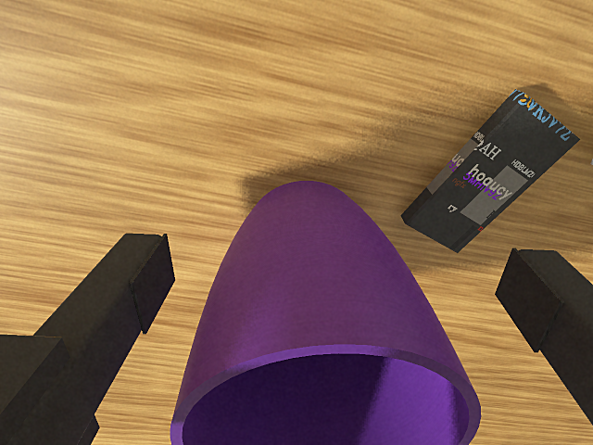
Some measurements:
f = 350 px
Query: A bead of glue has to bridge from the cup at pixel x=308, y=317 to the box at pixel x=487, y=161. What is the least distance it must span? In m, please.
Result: 0.013
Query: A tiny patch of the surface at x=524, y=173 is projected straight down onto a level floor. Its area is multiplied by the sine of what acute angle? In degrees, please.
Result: 90
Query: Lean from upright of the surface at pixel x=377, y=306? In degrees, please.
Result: 0
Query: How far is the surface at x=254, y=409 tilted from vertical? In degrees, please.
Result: 2
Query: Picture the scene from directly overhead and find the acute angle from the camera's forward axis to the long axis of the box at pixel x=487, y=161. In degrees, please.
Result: 35
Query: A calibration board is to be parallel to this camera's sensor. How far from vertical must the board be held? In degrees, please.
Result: 56
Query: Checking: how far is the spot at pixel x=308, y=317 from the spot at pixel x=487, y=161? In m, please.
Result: 0.092
